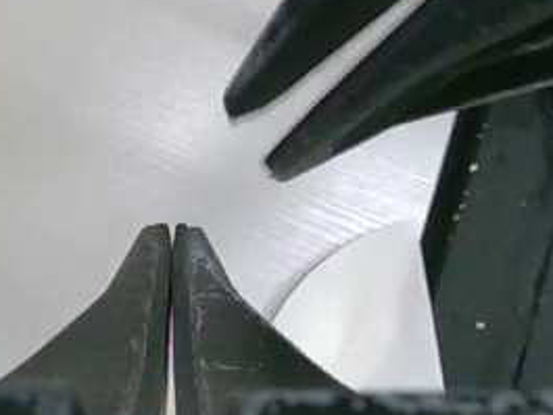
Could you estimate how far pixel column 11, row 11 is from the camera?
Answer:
Depth: 0.43 m.
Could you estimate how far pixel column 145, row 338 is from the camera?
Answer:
Depth: 0.09 m.
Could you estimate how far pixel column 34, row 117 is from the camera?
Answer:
Depth: 0.43 m.
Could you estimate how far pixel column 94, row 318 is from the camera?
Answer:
Depth: 0.10 m.
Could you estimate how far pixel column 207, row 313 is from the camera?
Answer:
Depth: 0.10 m.
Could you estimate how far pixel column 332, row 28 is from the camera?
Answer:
Depth: 0.16 m.
